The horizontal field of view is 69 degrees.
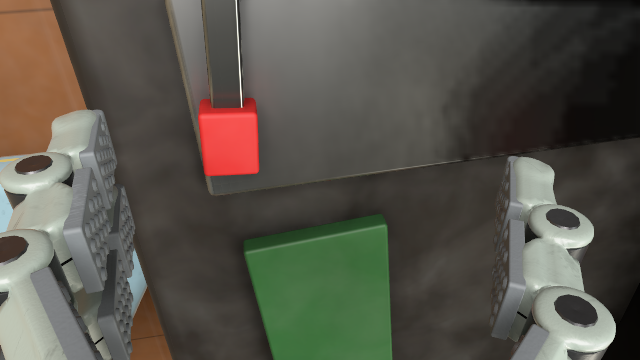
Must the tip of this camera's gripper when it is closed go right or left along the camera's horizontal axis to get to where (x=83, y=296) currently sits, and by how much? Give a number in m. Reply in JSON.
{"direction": "left", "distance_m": 0.053}

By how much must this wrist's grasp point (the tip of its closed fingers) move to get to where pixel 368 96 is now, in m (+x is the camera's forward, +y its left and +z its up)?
(0.067, -0.025, 0.037)

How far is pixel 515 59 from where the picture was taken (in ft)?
0.705

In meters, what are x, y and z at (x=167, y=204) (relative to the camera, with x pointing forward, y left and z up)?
(0.236, 0.078, -0.013)

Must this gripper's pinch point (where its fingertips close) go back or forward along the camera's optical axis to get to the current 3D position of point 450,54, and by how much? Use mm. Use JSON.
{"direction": "forward", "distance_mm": 62}

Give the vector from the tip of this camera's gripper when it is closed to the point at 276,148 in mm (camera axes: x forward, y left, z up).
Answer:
(74, 18, 14)

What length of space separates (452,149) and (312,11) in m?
0.101

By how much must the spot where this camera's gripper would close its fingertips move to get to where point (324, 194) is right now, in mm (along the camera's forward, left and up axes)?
(103, -5, -9)

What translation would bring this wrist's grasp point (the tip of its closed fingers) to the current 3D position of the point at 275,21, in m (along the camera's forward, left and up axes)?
(0.042, 0.015, 0.063)

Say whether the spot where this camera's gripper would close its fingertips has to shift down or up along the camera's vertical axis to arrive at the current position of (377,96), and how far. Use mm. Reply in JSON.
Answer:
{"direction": "up", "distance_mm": 37}

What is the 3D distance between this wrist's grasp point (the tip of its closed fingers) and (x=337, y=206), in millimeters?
111

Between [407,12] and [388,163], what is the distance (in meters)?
0.074

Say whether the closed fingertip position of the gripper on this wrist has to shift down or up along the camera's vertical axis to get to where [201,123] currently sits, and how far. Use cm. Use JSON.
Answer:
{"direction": "up", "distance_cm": 2.2}

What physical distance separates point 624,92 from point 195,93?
21.2cm

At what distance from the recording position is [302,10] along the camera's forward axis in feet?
0.614

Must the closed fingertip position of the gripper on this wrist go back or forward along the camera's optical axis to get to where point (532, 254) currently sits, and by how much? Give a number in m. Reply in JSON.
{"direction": "back", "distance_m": 0.042}

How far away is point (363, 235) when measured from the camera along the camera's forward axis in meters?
0.254

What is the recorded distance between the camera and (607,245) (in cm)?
31.1

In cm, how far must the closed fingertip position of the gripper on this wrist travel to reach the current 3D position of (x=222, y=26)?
7.2

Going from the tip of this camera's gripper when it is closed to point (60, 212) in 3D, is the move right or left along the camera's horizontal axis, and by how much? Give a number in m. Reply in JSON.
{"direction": "left", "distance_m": 0.049}
